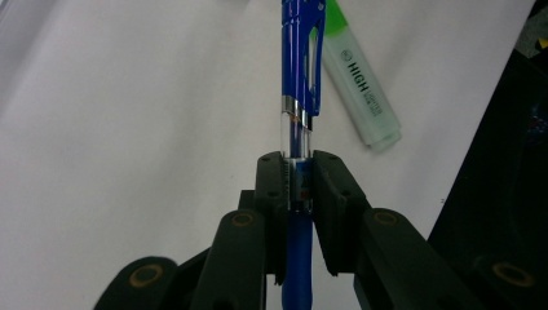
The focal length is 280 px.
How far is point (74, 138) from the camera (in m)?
0.17
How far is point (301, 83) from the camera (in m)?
0.09
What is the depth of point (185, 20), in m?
0.18
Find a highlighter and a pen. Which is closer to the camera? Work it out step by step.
Highlighter: pixel (361, 91), depth: about 17.7 cm
Pen: pixel (301, 71), depth: about 8.4 cm
Compare the depths: 8.4 < 17.7
Closer: pen
